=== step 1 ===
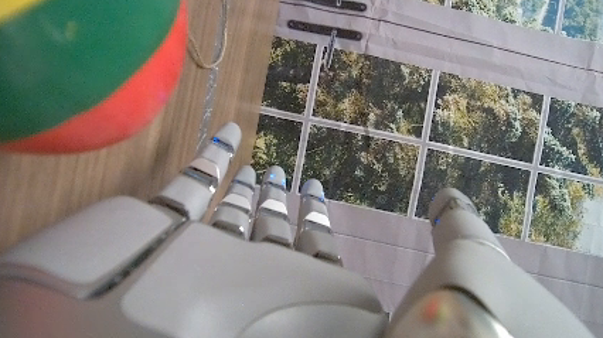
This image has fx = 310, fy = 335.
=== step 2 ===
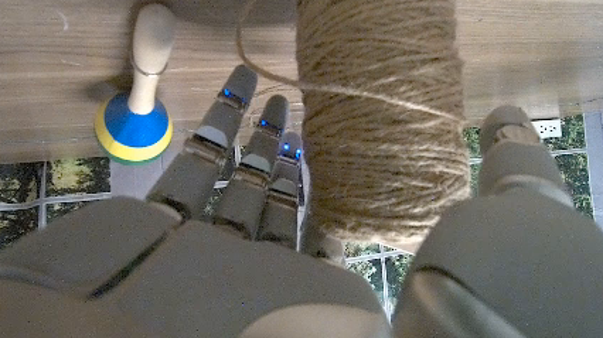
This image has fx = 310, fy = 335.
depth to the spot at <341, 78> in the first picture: 524 millimeters
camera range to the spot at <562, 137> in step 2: 879 millimeters
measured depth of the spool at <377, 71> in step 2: 108 millimeters
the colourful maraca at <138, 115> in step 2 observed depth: 237 millimeters
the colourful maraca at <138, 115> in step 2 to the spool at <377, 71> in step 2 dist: 195 millimeters
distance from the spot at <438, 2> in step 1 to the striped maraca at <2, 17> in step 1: 602 millimeters
